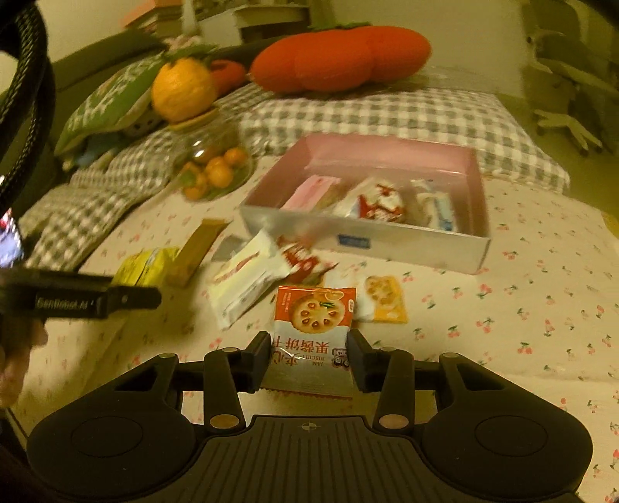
**Question:** If someone named the wrong side of the yellow biscuit packet at 379,294 for the white packet at 246,276 from the camera's view, which side would the error say: left or right?
**Answer:** right

**Question:** Suppose a toss meant for the white packet at 246,276 hit the yellow biscuit packet at 379,294 instead. Did it go wide to the right or left of the target, as seen by the camera?
**Answer:** right

